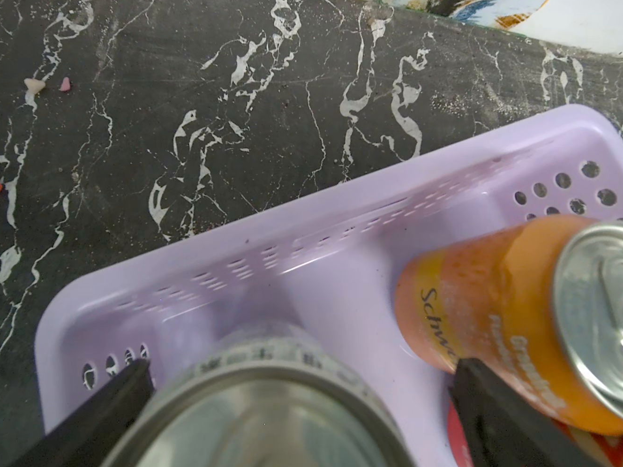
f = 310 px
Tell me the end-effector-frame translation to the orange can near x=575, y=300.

8.0cm to the right, 2.0cm up, 0.8cm forward

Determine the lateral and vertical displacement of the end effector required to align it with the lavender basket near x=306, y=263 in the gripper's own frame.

0.1cm to the left, 3.5cm down

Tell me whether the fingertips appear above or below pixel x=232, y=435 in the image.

above

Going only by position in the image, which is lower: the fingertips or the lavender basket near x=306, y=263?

the fingertips

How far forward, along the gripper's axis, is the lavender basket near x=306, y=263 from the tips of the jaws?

9.5cm

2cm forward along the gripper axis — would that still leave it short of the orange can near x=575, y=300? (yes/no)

no

